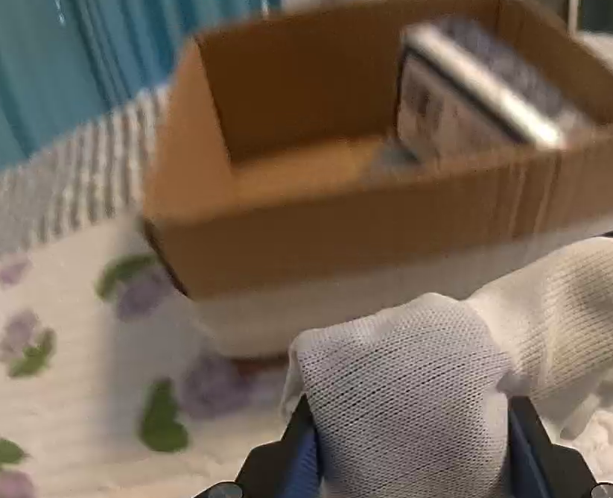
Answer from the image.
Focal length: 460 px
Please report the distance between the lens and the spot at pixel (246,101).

30.9 cm

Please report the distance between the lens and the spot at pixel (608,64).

18.2 cm

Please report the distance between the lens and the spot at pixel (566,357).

10.5 cm

